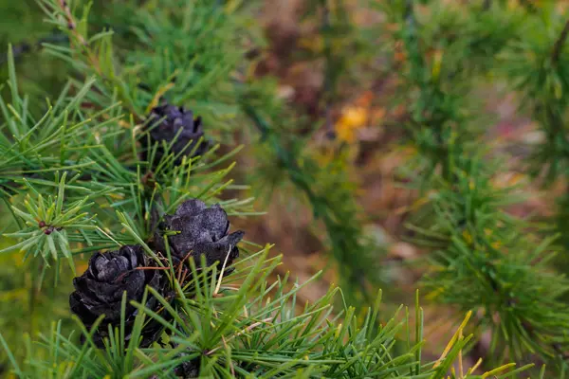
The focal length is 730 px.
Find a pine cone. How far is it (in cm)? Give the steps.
Position in the image: (112, 289)
Edge pixels: (94, 341), (139, 246)
Size in pixels = √((139 − 94)² + (341 − 246)²) = 105 px
Real size ≈ 2.4 cm
Distance from the camera = focal length × real size / size in pixels = 730 × 2.4 / 105 = 16.7 cm
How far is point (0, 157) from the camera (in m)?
0.188
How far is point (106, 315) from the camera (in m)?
0.166
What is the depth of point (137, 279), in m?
0.166
